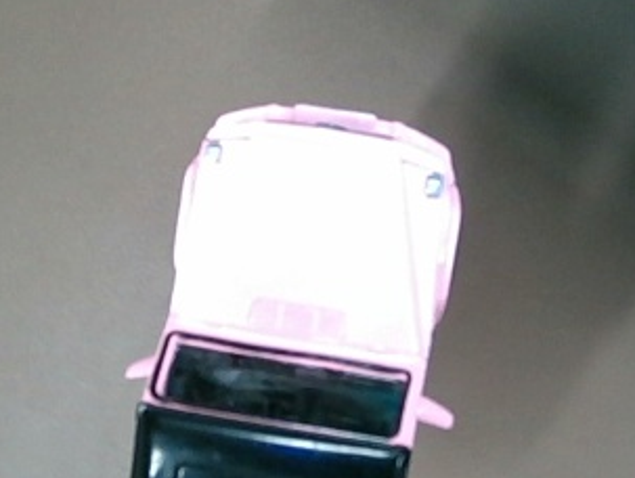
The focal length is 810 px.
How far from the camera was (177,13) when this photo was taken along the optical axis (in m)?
0.269

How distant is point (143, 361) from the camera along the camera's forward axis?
279 mm

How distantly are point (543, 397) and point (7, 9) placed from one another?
22.2cm

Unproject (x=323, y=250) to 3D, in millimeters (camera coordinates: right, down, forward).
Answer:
(1, 2, 136)

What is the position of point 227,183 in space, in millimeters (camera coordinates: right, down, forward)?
(-15, -9, 139)

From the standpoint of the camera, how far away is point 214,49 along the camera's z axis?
26.8 cm

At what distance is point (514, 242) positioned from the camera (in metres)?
0.259

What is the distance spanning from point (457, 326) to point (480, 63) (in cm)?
8.4

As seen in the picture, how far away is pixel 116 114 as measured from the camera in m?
0.275

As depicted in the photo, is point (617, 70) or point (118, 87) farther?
point (118, 87)

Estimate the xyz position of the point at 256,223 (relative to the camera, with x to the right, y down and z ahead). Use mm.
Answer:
(-10, -3, 137)

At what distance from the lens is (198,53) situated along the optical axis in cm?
26.9

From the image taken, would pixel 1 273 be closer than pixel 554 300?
No

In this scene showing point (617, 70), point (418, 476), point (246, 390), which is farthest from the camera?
point (418, 476)

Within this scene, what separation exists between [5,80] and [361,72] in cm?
12.3

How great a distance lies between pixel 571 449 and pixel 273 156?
6.83 inches

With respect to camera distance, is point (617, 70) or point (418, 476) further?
point (418, 476)

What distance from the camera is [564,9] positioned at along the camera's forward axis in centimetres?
25.1

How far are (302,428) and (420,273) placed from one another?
3.3 centimetres

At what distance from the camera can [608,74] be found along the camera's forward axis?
0.250 metres

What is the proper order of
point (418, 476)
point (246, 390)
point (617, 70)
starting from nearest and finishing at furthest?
point (246, 390)
point (617, 70)
point (418, 476)

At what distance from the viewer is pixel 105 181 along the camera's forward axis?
278 millimetres

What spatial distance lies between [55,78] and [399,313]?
0.188m
